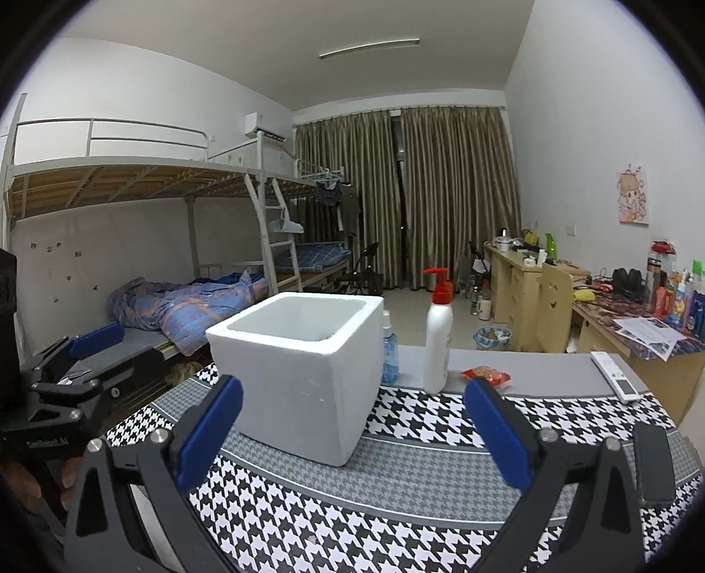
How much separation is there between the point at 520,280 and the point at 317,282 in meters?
2.454

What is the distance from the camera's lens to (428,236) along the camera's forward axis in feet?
11.733

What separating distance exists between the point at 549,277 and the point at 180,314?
1.865m

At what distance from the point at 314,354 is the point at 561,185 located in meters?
2.565

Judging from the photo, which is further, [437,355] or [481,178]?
[481,178]

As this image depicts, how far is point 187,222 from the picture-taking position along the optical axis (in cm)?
226.6

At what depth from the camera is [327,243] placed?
3835 millimetres

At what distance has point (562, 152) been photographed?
151.4 cm

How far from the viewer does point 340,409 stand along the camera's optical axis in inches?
9.86

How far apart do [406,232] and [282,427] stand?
386.2 centimetres

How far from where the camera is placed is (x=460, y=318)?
2701 millimetres

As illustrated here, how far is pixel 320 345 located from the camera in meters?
0.242

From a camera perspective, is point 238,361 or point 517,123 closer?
point 238,361

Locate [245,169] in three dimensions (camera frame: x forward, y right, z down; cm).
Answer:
(173.3, -80.0, -97.5)

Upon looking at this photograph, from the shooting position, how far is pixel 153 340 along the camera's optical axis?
1262 mm

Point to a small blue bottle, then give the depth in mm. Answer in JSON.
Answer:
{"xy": [389, 353], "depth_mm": 436}

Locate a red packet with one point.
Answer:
(487, 376)

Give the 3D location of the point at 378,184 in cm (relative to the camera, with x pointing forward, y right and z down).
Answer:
(364.8, 36.5, -167.3)

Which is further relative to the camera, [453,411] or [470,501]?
[453,411]

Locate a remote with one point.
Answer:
[615, 381]
